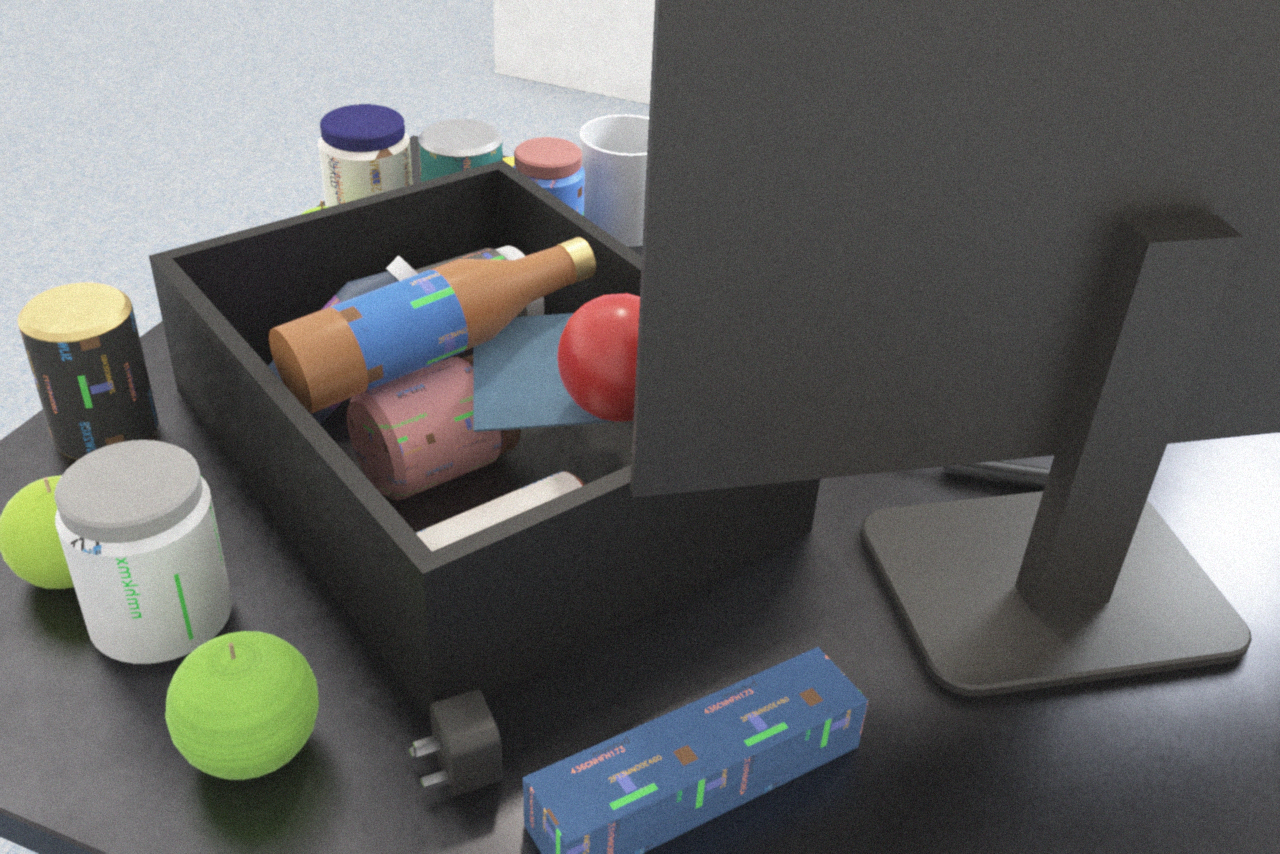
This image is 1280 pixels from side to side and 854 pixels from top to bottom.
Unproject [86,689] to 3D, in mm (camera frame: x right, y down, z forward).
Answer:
(-327, 155, 757)

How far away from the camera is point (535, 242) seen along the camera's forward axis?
1.05 meters

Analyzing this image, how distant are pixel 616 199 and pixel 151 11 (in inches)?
137.06

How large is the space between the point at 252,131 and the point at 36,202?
0.60 meters

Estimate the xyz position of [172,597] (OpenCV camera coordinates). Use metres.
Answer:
(-0.272, 0.099, 0.745)

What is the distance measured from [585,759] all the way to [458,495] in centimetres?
27.9

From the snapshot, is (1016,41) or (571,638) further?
(571,638)

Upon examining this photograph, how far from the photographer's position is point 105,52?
381.1 cm

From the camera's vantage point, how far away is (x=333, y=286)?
1.02 metres

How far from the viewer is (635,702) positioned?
0.77 metres

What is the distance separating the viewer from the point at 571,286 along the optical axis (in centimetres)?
102.8

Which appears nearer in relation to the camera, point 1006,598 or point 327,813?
point 327,813

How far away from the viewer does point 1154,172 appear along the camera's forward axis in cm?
67.2

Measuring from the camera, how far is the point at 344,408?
3.226 ft

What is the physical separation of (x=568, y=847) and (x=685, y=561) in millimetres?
227

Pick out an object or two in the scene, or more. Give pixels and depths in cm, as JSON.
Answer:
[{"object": "jar", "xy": [143, 550], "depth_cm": 71.8}, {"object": "can", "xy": [88, 367], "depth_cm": 87.4}]

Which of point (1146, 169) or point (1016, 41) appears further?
point (1146, 169)

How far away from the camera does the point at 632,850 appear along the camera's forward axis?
0.68m
